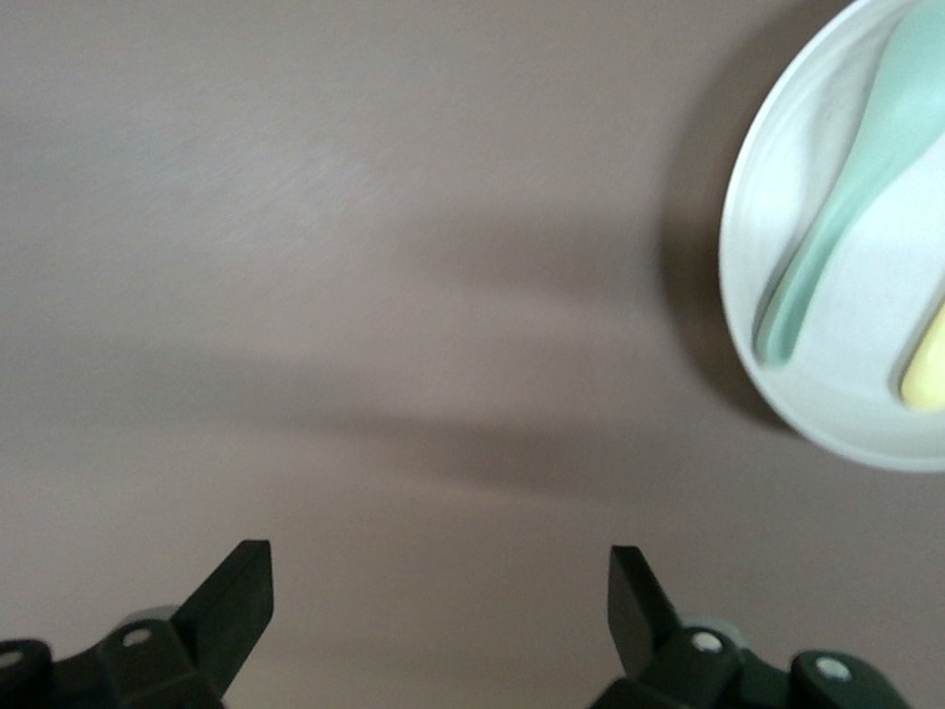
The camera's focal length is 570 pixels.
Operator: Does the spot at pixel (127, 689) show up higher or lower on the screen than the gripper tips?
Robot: lower
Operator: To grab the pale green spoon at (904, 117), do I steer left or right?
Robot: right
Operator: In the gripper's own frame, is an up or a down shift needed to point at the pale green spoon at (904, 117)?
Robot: up
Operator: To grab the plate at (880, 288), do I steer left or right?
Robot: right
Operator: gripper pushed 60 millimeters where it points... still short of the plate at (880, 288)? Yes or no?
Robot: yes
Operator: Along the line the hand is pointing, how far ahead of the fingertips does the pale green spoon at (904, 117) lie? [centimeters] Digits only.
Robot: 7.5
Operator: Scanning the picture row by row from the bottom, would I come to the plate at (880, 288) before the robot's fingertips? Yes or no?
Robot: no
